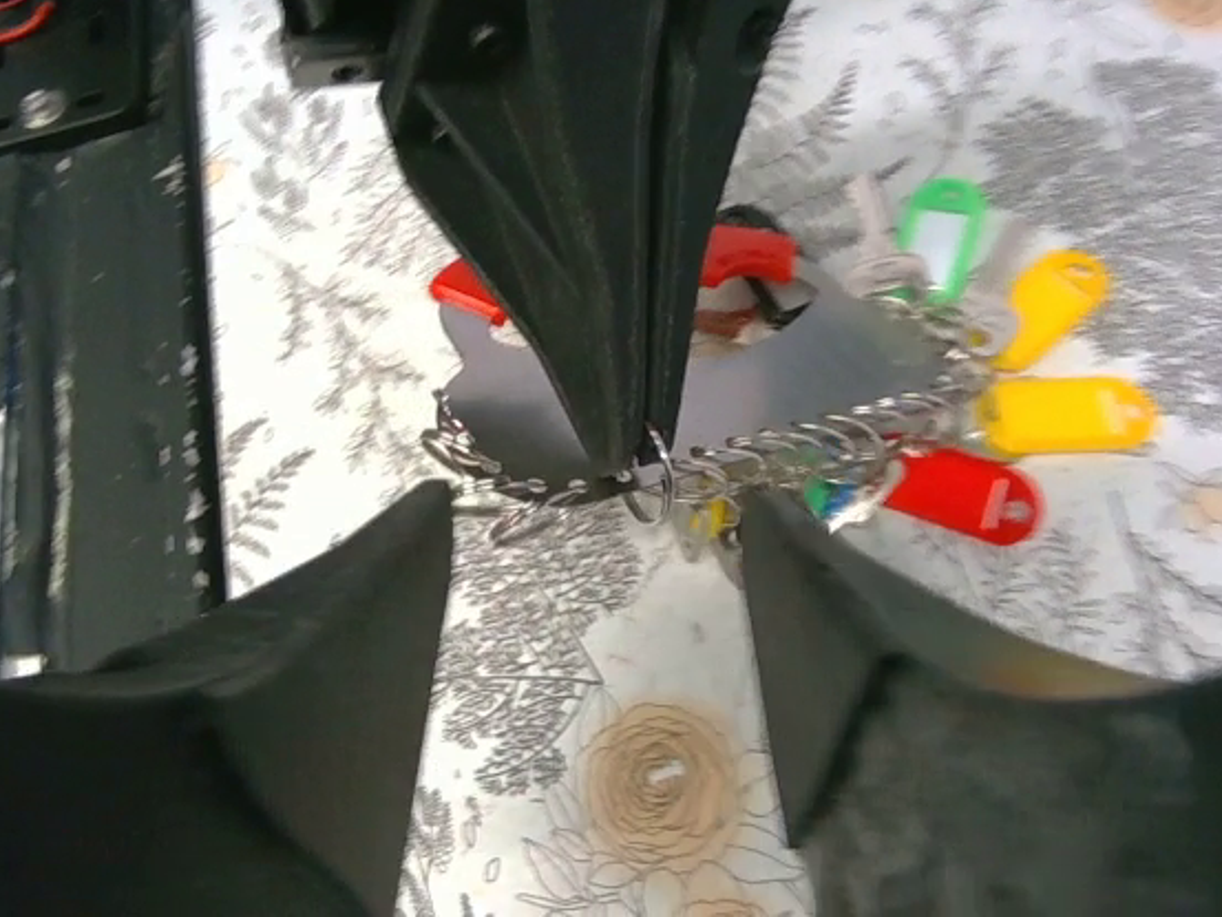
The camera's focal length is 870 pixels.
How far into the scene is the red tag seen at (x=982, y=498), counting from the camera? In mm, please. Tell me briefly.

In this image, the depth of the red tag seen at (x=982, y=498) is roughly 224 mm.

How long would the red tag seen at (x=982, y=498) be if I held it up to a ruler? In mm, please. Tell me briefly.

Judging from the image, the red tag seen at (x=982, y=498) is about 39 mm long.

Can you estimate how wide the red tag seen at (x=982, y=498) actually is? In mm, please. Tell me briefly.

The real width of the red tag seen at (x=982, y=498) is roughly 21 mm.

Say the depth of the yellow tag seen at (x=1061, y=288). In mm, please. Tell me briefly.

The yellow tag seen at (x=1061, y=288) appears at a camera distance of 233 mm.

